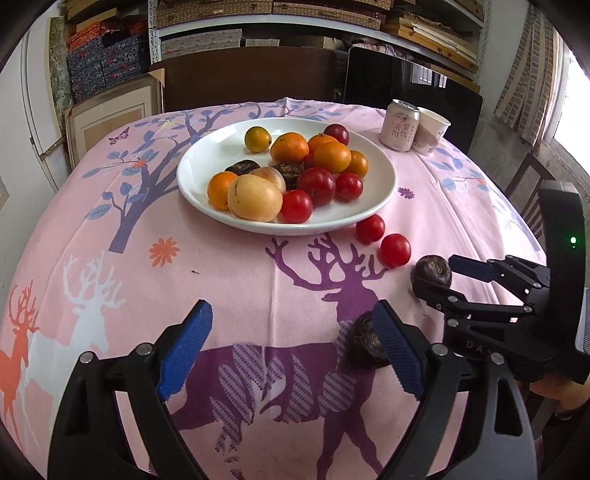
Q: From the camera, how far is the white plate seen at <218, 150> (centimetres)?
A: 28.1 cm
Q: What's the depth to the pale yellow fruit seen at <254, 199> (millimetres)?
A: 159 mm
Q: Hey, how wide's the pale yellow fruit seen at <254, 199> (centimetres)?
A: 4.1 cm
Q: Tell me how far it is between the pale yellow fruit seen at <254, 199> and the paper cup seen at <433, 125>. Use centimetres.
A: 37.0 cm
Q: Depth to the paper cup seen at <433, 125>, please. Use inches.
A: 12.3 in
